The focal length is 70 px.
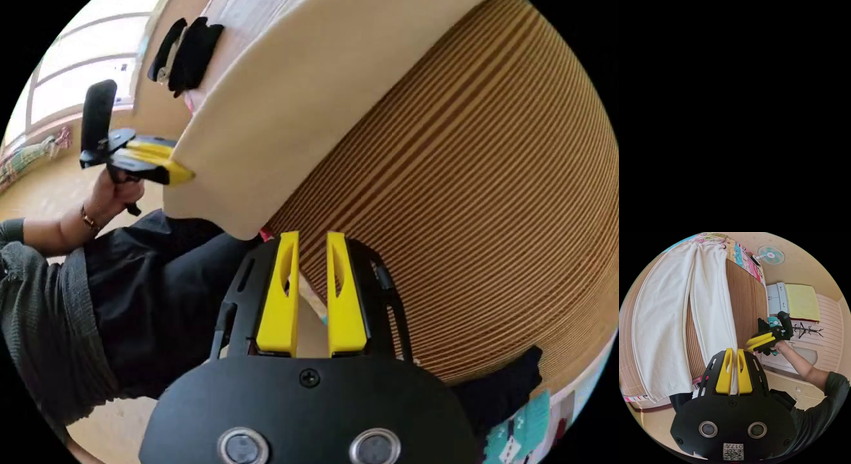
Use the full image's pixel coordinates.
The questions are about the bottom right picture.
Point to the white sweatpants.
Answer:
(665,319)

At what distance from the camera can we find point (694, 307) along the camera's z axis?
0.189 metres

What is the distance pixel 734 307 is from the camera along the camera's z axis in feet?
1.082

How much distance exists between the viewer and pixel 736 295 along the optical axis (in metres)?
0.321
